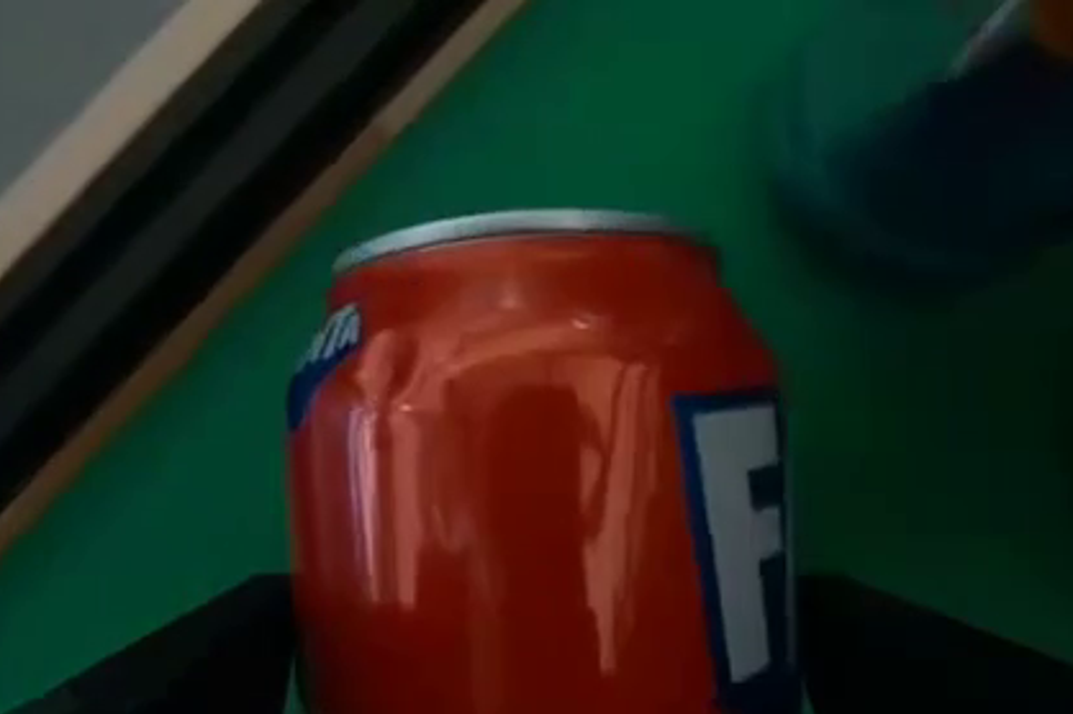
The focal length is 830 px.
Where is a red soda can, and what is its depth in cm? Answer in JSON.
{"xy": [532, 566], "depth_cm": 7.4}
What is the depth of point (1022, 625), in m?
0.140
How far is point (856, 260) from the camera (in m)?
0.140
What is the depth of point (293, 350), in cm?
14.8
